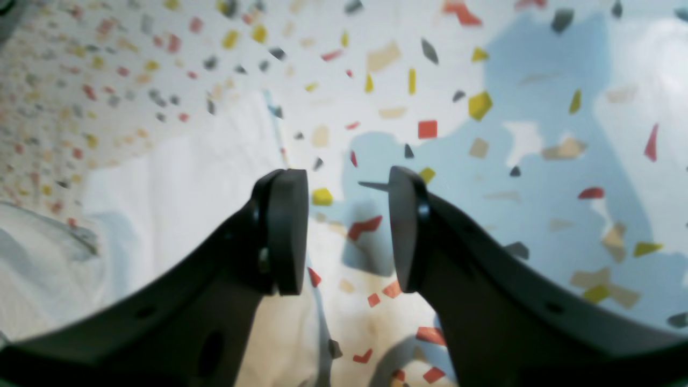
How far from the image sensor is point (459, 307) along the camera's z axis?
2.89 inches

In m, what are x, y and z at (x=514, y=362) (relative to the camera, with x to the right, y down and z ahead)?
(0.032, 0.032, 0.056)

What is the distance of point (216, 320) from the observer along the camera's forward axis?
0.223ft

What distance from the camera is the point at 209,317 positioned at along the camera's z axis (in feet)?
0.213

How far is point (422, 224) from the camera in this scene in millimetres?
82

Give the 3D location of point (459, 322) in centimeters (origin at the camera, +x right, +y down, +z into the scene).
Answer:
(2.9, 3.2, 7.4)

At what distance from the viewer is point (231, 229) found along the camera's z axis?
80mm

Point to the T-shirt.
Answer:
[178,183]

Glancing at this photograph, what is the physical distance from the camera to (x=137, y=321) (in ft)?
0.170

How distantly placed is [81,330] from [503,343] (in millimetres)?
77

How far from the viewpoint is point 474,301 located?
67 millimetres

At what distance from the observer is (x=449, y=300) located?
78mm
